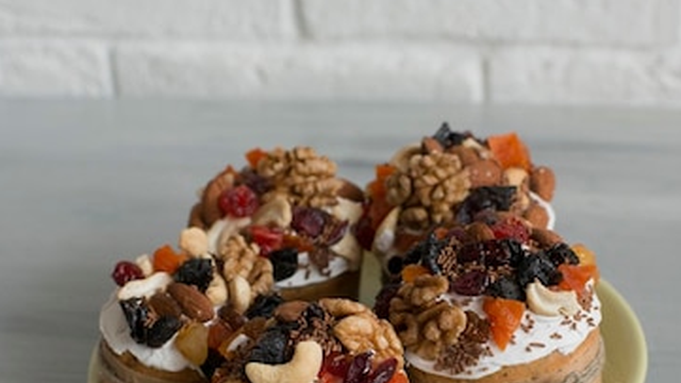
Question: Checking: how far is the cashew nut seen at (287, 370) from my camera right now?
(A) 70.0 centimeters (B) 46.3 centimeters
Answer: (A) 70.0 centimeters

Question: Measure the straight-line distance from the cake seen at (498, 334) to the cashew nut seen at (287, 370).
(A) 6.2 centimeters (B) 8.6 centimeters (C) 4.4 centimeters
Answer: (B) 8.6 centimeters

